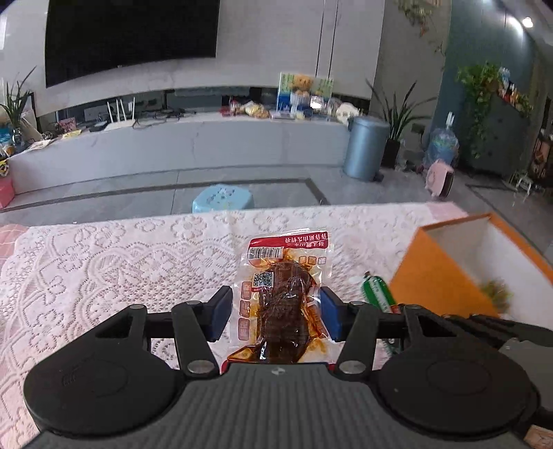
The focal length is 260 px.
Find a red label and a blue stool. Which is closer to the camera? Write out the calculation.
Red label: at (305, 240), depth ≈ 18.6 cm
Blue stool: at (223, 200), depth ≈ 96.6 cm
Comparison: 18.6 < 96.6
Closer to the camera: red label
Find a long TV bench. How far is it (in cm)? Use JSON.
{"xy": [180, 145], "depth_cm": 141.0}
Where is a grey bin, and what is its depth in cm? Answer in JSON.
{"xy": [366, 152], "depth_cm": 151.9}
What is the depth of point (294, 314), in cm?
14.0
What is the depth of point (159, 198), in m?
1.255
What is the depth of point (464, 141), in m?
2.066
